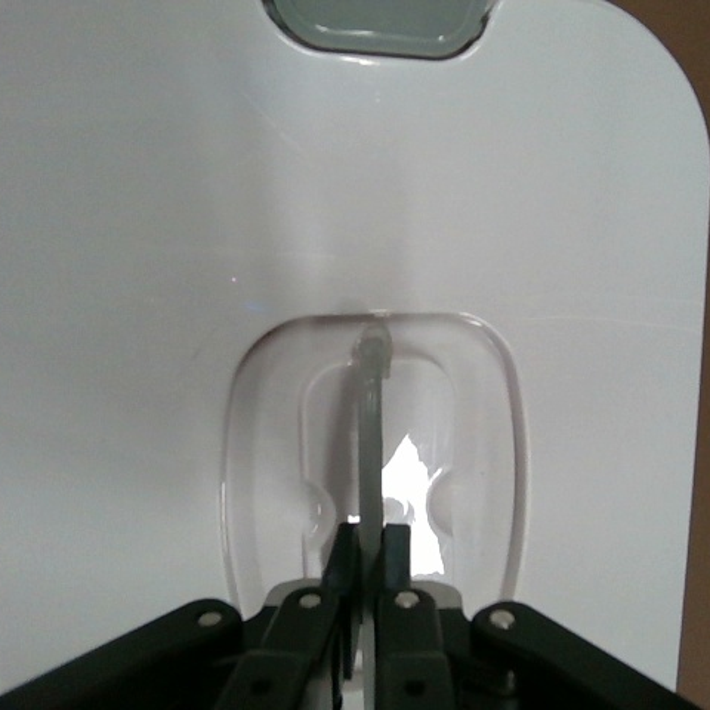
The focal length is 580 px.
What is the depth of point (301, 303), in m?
0.181
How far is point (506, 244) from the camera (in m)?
0.195
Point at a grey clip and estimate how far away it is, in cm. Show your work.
Pixel: (373, 22)
Endpoints: (283, 30), (482, 30)
Size in the image = 482 - 283 = 199 px
True size: about 6.2 cm
Depth = focal length * true size / size in the image = 580 * 6.2 / 199 = 18.1 cm
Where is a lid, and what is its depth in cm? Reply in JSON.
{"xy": [108, 296], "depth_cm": 16.7}
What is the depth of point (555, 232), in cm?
19.8
